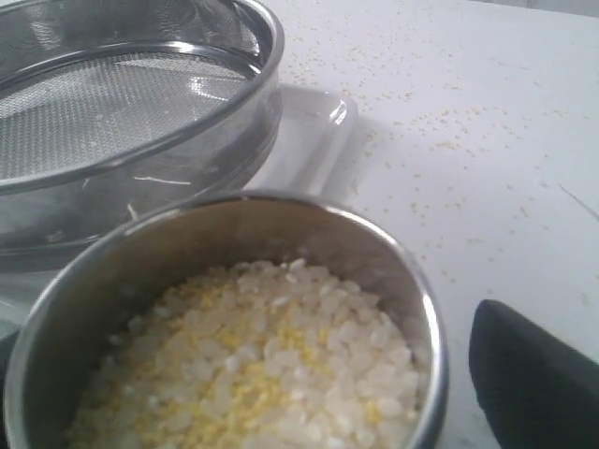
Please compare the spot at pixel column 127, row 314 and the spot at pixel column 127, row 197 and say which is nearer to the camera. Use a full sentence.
Out of the spot at pixel column 127, row 314 and the spot at pixel column 127, row 197, closest to the camera is the spot at pixel column 127, row 314.

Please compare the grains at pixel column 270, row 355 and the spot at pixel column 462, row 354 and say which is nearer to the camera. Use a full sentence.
Out of the grains at pixel column 270, row 355 and the spot at pixel column 462, row 354, closest to the camera is the grains at pixel column 270, row 355.

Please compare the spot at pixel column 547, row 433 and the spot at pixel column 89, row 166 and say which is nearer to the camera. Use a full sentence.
Out of the spot at pixel column 547, row 433 and the spot at pixel column 89, row 166, closest to the camera is the spot at pixel column 547, row 433.

